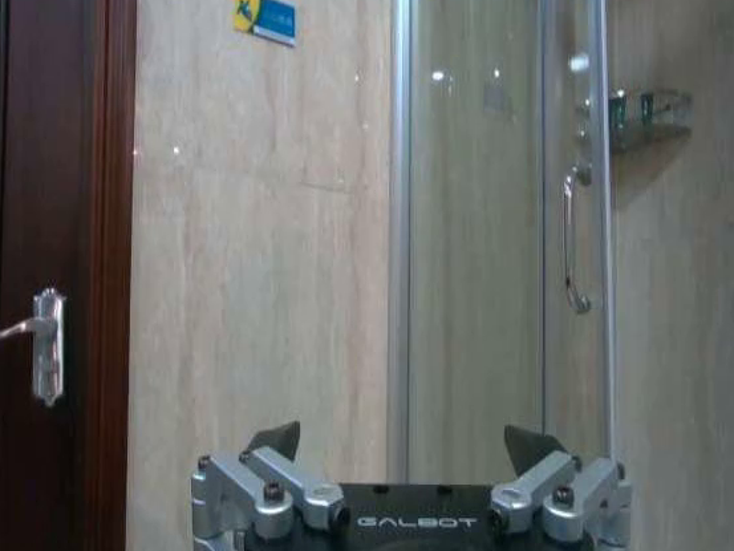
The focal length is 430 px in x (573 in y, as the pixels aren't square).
Measured from the camera, the spot at (733,69) is one hundred seventeen centimetres away.
Measured from the camera, the spot at (258,170) is eighty-five centimetres away.
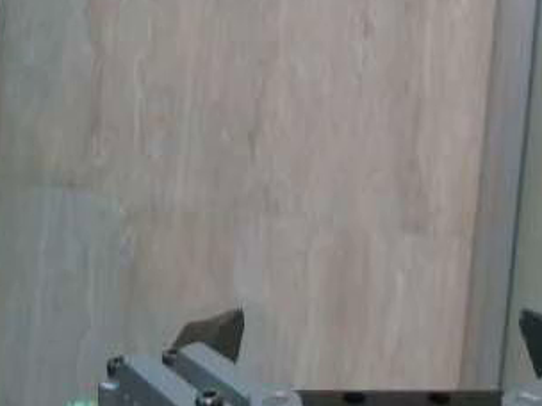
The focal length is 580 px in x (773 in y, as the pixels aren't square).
Measured from the camera, the spot at (73,251) is sixty centimetres away.
Measured from the camera, the spot at (282,170) is sixty centimetres away.
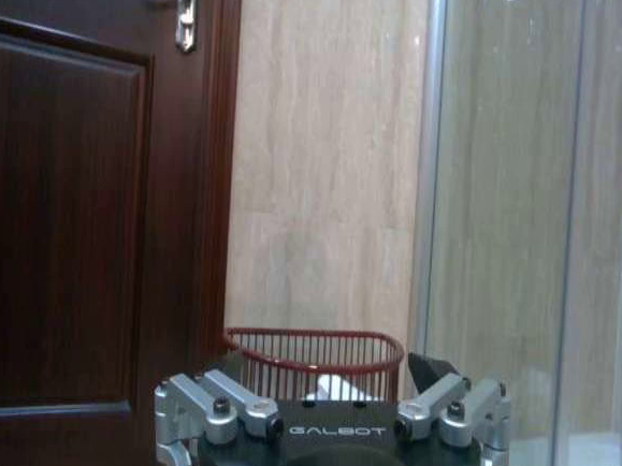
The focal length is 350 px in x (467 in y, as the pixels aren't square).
Measured from the camera, the spot at (269,252) is eighty-three centimetres away.
Measured from the camera, the spot at (168,64) is eighty-six centimetres away.
